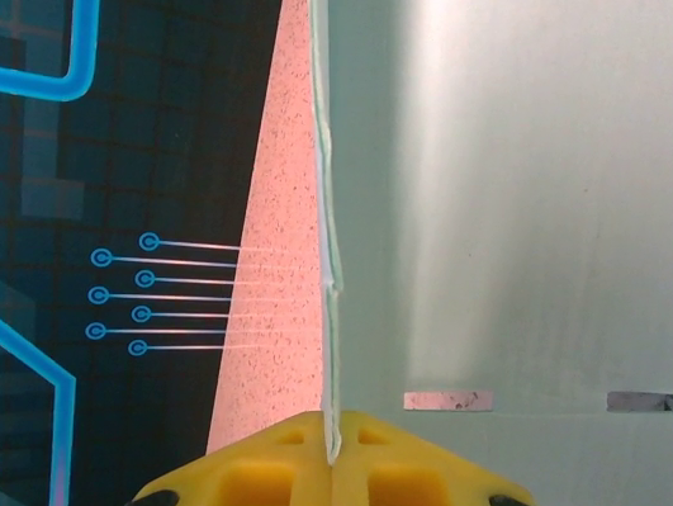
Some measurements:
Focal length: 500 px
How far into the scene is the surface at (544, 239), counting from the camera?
12.4 cm
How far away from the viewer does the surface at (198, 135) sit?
43.2 cm
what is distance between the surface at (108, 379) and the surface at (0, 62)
29.2 cm
